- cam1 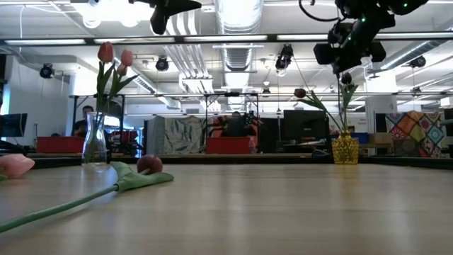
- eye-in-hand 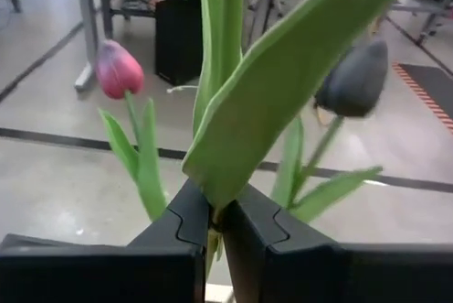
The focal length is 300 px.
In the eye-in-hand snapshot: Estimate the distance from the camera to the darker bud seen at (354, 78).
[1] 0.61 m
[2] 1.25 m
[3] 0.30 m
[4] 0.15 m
4
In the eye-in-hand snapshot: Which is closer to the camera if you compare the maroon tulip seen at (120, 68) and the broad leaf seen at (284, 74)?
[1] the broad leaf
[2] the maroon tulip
1
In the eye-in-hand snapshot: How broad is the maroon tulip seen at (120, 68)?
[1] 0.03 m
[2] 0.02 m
1
